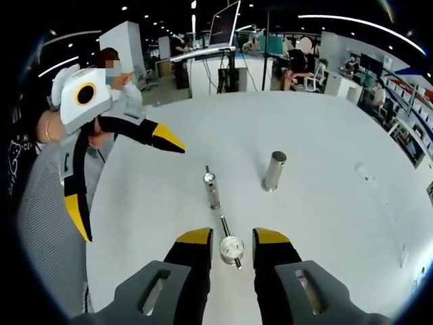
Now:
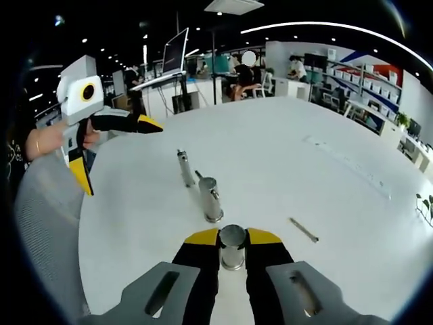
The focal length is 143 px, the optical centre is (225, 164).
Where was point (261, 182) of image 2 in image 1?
[296, 222]
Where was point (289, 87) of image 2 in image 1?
[341, 84]
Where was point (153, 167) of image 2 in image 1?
[177, 165]
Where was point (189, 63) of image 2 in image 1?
[240, 38]
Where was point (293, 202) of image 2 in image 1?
[318, 257]
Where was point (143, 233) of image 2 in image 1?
[150, 248]
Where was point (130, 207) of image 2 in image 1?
[142, 212]
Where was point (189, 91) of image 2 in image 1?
[237, 66]
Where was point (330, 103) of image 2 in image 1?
[377, 112]
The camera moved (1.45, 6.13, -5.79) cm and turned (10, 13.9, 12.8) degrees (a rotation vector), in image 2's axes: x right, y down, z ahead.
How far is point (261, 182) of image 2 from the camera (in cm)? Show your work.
Match in image 1: (296, 222)
Lens distortion: too large to triangulate
Estimated depth ~ 23.4 cm
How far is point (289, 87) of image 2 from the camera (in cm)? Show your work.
Match in image 1: (341, 84)
Lens distortion: too large to triangulate
Estimated depth ~ 261.2 cm
